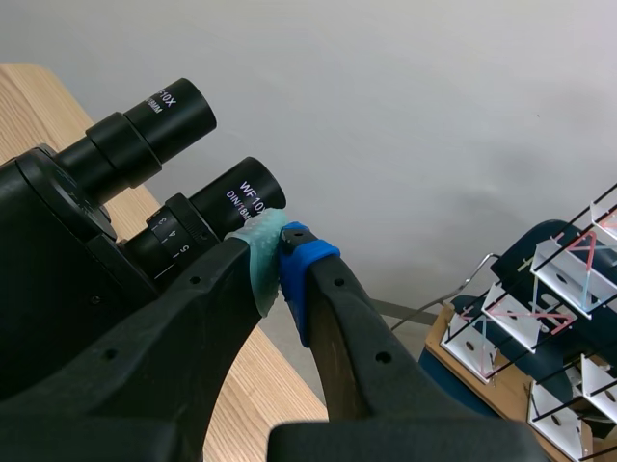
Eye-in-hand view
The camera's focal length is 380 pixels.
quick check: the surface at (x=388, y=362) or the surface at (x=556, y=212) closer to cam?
The surface at (x=388, y=362) is closest.

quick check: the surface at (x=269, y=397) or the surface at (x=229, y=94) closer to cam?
The surface at (x=269, y=397) is closest.

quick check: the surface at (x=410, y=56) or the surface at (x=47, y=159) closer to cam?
The surface at (x=47, y=159) is closest.

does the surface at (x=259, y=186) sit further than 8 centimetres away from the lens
Yep.

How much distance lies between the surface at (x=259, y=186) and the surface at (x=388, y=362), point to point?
They're about 11.2 centimetres apart.

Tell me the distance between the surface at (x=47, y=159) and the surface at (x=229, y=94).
My estimate is 102.5 centimetres.

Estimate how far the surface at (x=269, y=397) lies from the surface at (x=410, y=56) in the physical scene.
Looks like 91.8 centimetres.

